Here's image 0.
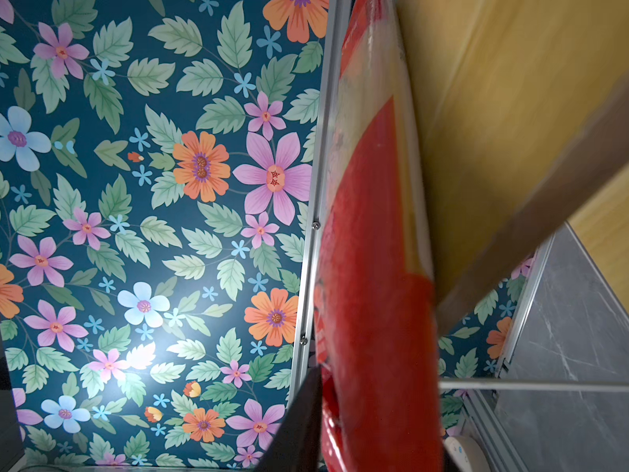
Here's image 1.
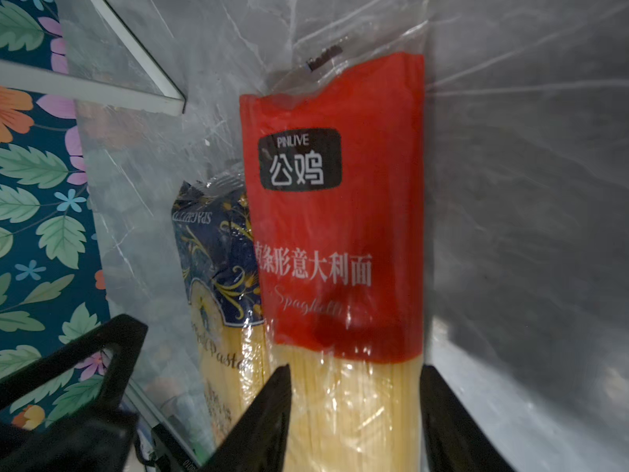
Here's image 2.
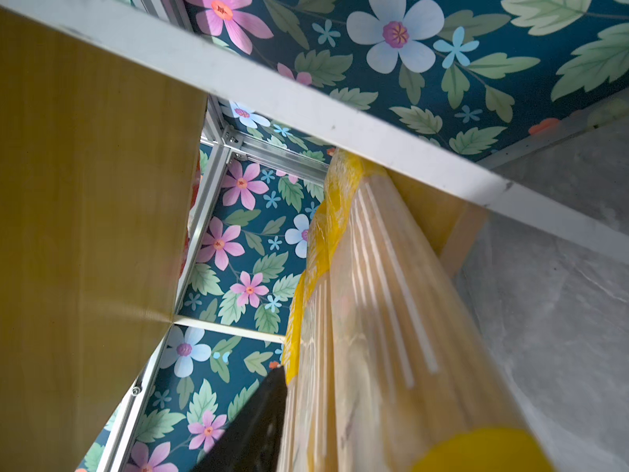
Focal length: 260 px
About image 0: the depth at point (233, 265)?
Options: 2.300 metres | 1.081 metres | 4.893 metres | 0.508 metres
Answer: 0.508 metres
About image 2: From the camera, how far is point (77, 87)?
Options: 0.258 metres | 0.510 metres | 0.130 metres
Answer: 0.130 metres
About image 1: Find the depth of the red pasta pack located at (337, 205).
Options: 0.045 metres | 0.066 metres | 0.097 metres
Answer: 0.097 metres
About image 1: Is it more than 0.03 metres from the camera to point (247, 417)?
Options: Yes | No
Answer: Yes
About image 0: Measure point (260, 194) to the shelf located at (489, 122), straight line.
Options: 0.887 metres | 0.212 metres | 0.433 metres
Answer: 0.433 metres
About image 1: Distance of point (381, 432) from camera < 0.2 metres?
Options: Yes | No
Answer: Yes
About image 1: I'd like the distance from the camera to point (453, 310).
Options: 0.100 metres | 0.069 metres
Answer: 0.100 metres
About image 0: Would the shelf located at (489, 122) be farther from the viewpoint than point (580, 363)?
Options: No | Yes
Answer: No
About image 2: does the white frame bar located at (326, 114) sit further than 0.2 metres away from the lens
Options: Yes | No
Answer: No
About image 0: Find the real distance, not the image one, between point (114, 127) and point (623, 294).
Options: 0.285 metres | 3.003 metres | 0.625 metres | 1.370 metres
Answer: 0.625 metres
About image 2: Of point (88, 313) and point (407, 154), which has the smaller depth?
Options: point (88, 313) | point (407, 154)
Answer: point (407, 154)
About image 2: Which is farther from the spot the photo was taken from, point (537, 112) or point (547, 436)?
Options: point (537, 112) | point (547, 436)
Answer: point (537, 112)
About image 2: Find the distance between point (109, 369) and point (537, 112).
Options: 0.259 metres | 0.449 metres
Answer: 0.449 metres
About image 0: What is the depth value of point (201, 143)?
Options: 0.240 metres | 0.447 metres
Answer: 0.447 metres
